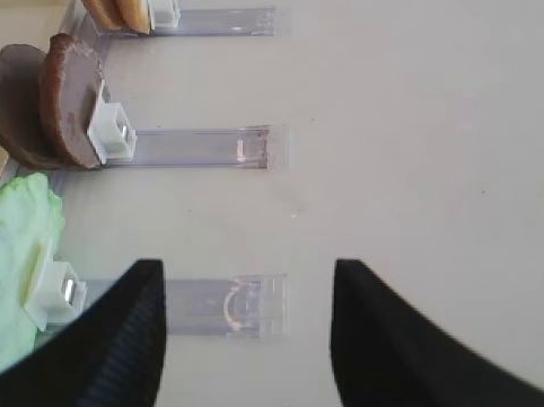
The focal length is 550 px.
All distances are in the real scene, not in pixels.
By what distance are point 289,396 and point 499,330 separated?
0.414 feet

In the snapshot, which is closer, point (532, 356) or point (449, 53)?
point (532, 356)

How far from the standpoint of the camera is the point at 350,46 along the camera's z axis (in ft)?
1.54

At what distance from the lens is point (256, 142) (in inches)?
16.28

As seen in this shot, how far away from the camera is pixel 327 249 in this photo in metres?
0.36

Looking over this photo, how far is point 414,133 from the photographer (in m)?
0.41

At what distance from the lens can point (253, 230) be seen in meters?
0.37

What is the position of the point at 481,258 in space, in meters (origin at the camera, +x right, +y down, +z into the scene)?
(0.130, 0.034, 0.353)

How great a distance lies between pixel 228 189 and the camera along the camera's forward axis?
390 mm

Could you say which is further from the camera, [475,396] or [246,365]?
[246,365]

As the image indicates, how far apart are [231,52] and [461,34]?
0.20 metres

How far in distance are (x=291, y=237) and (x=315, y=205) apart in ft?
0.10

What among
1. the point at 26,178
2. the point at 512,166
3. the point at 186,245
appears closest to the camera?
the point at 26,178

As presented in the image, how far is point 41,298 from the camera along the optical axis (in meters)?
0.30

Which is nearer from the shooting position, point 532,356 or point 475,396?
point 475,396

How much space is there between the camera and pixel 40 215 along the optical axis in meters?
0.31

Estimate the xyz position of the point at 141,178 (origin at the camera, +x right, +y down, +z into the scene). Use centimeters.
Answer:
(-9.5, -1.8, 39.9)

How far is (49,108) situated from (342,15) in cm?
28.4

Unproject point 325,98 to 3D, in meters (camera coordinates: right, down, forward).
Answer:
(0.043, -0.083, 0.437)

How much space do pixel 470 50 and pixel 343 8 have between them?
4.64 inches

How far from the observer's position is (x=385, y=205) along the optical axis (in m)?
0.38

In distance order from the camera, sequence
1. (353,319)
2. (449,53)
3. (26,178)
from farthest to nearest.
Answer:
1. (449,53)
2. (26,178)
3. (353,319)

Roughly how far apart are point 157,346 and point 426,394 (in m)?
0.06
